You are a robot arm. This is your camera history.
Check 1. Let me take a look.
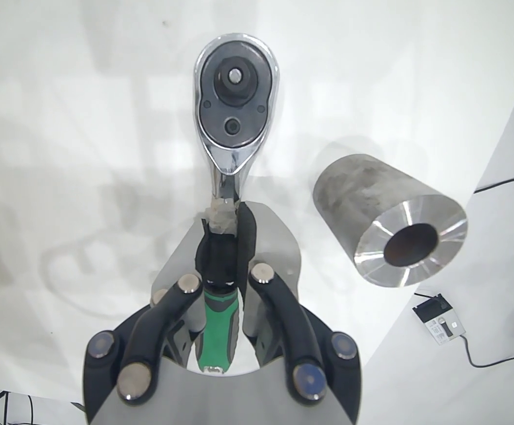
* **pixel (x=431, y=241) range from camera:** 89 mm
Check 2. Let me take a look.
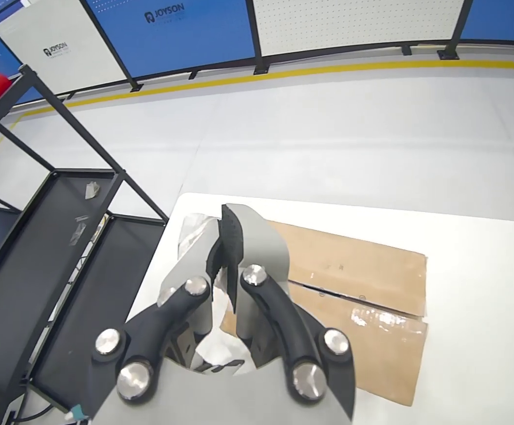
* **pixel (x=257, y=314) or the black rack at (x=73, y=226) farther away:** the black rack at (x=73, y=226)
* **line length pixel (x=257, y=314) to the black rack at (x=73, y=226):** 804 mm
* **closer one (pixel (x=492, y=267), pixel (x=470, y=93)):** pixel (x=492, y=267)
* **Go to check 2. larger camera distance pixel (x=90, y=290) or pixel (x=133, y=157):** pixel (x=133, y=157)
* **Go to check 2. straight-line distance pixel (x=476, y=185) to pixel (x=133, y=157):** 2347 mm
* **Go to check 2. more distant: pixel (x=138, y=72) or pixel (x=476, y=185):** pixel (x=138, y=72)
